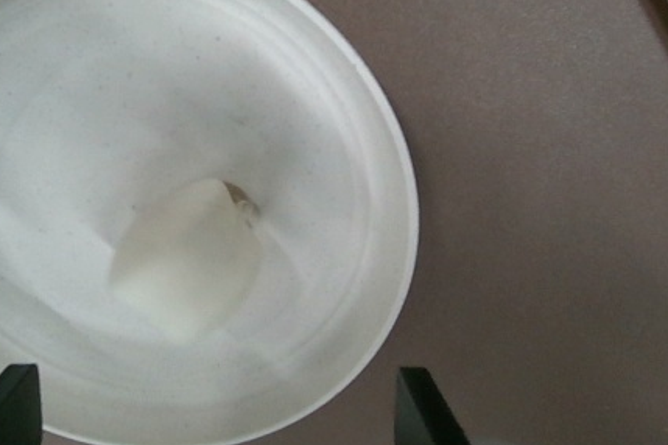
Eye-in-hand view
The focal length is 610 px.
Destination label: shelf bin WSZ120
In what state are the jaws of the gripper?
Open
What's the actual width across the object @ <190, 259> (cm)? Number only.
4.9
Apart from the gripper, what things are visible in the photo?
White round dish, pale rounded object, brownish surface
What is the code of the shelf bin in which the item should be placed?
WSZ120
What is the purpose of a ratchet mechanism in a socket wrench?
It allows the handle to swing back without turning the fastener, so that the socket need not be removed between strokes.
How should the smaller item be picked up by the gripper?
Grip it gently by its sides and lift it straight up to avoid bruising it or tipping what lies beneath.
